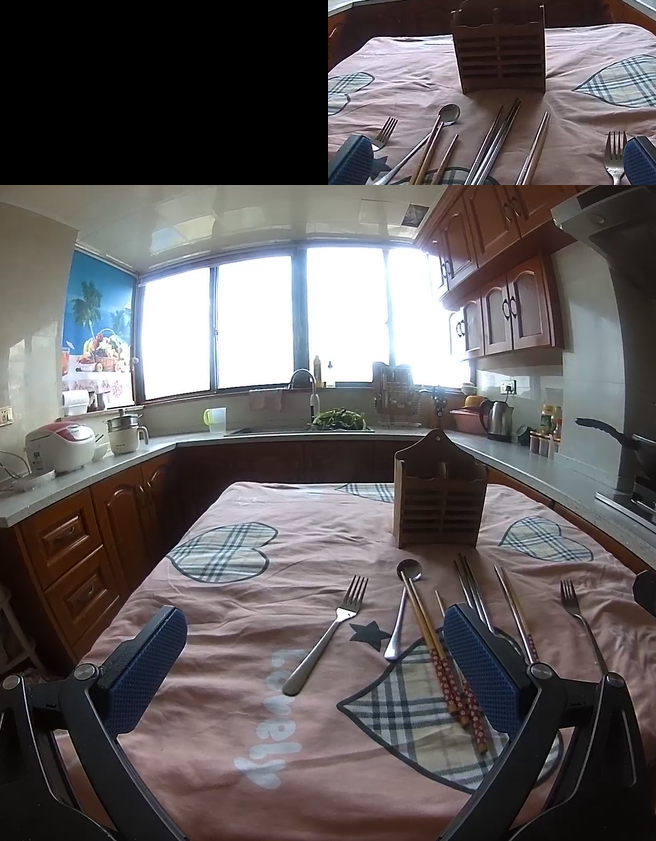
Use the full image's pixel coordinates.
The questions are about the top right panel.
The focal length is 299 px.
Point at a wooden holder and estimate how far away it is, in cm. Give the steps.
Position in the image: (500, 52)
Endpoints: (452, 35), (544, 33)
Size in the image = sqrt((544 - 452)**2 + (35 - 33)**2) = 92 px
Real size ~ 14.4 cm
Depth = focal length * real size / size in the image = 299 * 14.4 / 92 = 46.8 cm
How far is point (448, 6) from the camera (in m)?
1.601
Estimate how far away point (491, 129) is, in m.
0.377
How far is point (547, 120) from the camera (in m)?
0.387
